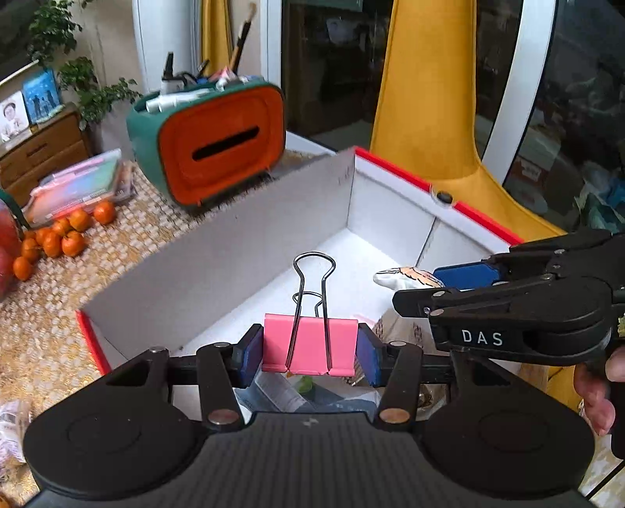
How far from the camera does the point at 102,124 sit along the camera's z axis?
1.071 meters

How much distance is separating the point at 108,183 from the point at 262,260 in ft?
0.977

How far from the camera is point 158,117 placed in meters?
0.259

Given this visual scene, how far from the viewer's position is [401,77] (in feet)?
1.165

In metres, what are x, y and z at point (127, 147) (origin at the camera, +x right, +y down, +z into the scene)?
(-0.989, -0.615, 1.281)

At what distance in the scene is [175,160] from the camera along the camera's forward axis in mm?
292

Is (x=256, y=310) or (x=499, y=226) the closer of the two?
(x=499, y=226)

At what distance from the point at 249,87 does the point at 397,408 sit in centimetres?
36.2

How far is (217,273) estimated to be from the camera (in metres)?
0.229

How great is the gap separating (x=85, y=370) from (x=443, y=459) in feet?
1.013

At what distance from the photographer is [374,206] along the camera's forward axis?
29.9 cm

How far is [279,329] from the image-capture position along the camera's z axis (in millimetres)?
141

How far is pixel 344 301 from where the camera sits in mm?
282

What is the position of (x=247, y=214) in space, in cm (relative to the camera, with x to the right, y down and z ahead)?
(-4.8, -3.5, 22.0)

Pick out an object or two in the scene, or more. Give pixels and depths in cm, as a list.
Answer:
- pink binder clip [310, 344]: 13.9 cm

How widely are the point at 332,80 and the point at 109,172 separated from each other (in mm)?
1735

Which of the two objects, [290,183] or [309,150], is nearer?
[290,183]

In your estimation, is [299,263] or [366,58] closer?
[299,263]
